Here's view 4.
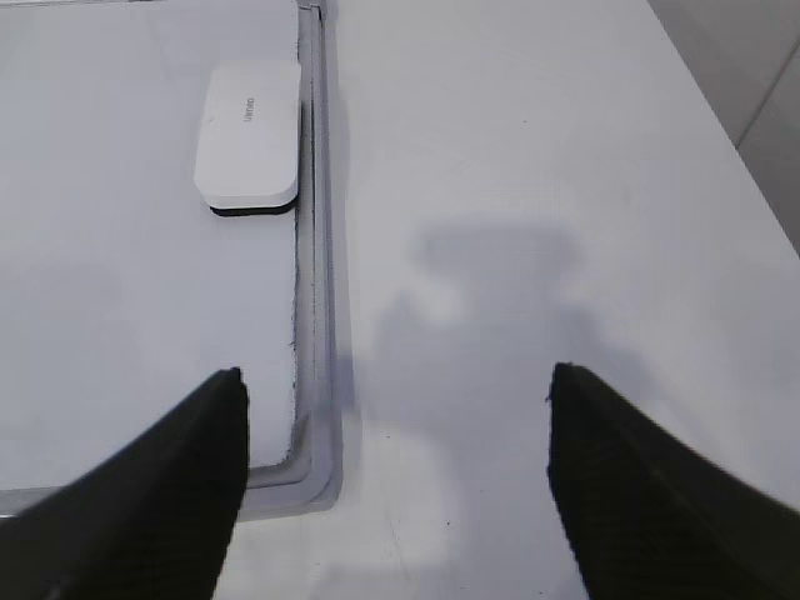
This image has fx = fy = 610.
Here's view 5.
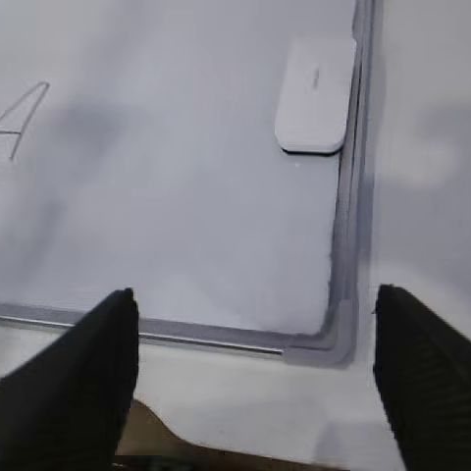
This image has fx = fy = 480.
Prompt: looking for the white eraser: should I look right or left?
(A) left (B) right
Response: B

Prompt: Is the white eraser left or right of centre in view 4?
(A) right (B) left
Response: B

